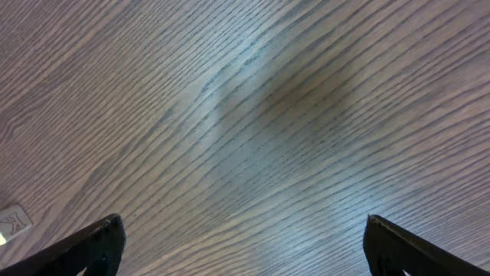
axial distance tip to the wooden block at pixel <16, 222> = 13 centimetres.
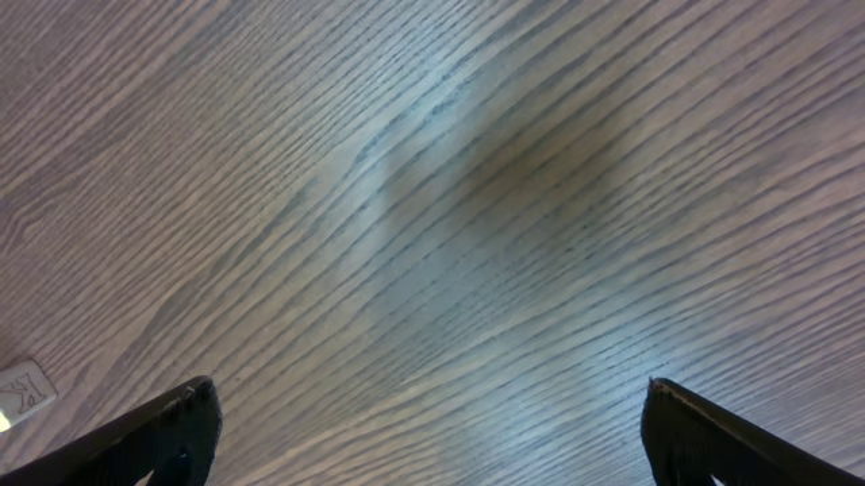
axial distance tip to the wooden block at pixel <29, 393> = 13 centimetres.
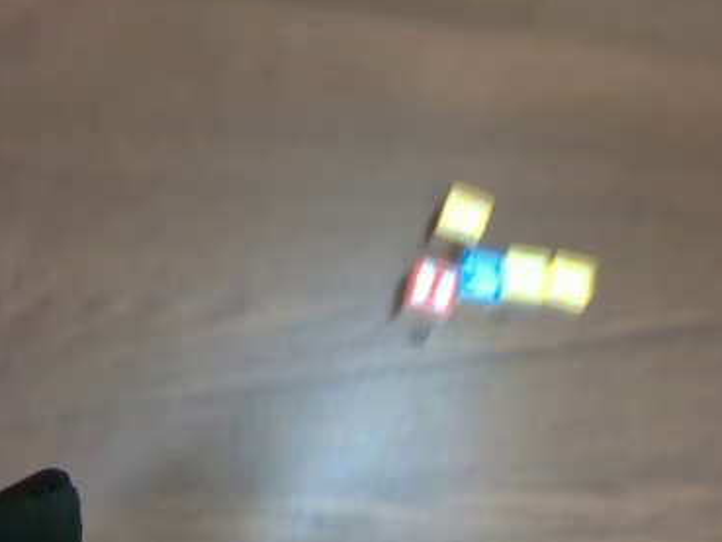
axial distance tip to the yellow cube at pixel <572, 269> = 32 centimetres.
